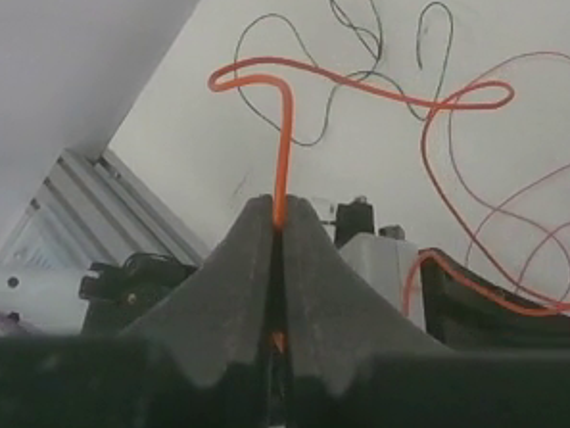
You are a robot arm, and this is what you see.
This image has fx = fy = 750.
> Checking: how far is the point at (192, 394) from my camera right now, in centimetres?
4.2
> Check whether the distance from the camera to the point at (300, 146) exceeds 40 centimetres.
yes
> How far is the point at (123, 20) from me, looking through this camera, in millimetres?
877
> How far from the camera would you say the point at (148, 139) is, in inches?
31.5
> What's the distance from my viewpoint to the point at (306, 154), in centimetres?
67.1
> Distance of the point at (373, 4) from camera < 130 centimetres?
yes
